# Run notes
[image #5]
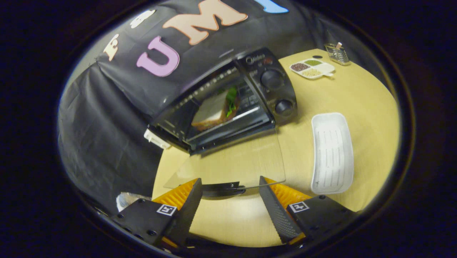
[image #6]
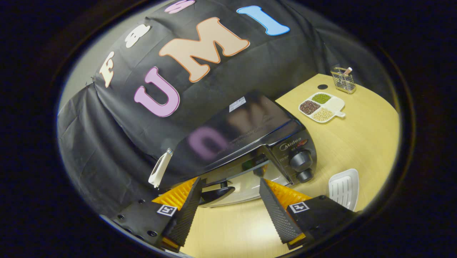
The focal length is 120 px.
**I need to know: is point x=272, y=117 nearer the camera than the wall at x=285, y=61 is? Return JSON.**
{"value": true}

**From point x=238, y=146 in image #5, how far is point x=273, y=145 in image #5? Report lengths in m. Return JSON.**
{"value_m": 0.091}

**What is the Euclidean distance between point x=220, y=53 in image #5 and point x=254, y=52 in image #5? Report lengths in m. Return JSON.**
{"value_m": 0.490}

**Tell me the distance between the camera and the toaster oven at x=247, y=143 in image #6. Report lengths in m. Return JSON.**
{"value_m": 0.145}

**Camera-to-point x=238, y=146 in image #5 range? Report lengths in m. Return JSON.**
{"value_m": 0.293}

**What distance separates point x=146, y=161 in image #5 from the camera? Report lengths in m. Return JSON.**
{"value_m": 0.760}

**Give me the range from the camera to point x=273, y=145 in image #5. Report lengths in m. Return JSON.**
{"value_m": 0.243}

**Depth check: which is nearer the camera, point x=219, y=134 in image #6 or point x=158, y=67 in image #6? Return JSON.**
{"value": "point x=219, y=134 in image #6"}

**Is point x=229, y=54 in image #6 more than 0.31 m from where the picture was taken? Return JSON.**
{"value": true}

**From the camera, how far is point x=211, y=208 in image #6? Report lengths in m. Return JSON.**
{"value_m": 0.298}

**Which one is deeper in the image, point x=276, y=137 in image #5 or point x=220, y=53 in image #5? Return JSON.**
{"value": "point x=220, y=53 in image #5"}

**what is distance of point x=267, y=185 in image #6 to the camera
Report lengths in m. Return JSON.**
{"value_m": 0.114}

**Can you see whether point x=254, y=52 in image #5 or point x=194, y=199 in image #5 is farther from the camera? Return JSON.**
{"value": "point x=254, y=52 in image #5"}

